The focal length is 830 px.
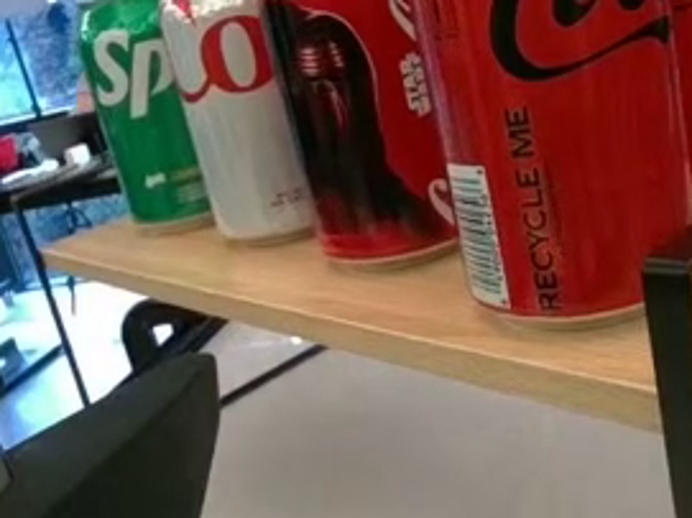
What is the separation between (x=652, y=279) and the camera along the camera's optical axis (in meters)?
0.167

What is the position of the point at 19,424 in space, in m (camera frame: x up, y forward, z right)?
(-0.530, 2.671, -1.043)

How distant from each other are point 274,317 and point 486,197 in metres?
0.114

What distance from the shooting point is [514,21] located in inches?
7.35

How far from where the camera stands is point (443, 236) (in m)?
0.291

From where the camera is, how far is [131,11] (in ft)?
1.290

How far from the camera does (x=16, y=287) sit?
3965 mm

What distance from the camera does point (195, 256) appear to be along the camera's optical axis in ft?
1.247

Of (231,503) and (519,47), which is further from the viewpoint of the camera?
(231,503)

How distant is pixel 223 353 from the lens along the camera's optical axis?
66.5 cm

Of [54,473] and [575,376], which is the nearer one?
[54,473]

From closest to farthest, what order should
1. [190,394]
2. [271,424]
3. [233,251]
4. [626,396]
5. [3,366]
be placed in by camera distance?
[190,394] → [626,396] → [233,251] → [271,424] → [3,366]

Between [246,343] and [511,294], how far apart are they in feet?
1.561

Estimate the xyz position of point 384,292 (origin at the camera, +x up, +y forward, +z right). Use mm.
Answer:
(-11, 280, 13)

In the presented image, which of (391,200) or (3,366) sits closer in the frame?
(391,200)

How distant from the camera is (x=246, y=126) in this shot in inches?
13.60

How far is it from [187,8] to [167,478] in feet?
0.912

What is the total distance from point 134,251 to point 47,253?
0.274ft

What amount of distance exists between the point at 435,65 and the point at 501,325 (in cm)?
7.4

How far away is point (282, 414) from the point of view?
541 millimetres

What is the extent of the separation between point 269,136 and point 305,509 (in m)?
0.202

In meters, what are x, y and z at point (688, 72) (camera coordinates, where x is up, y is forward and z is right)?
(0.053, 0.232, 0.098)

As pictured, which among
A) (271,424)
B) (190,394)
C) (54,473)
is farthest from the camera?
(271,424)
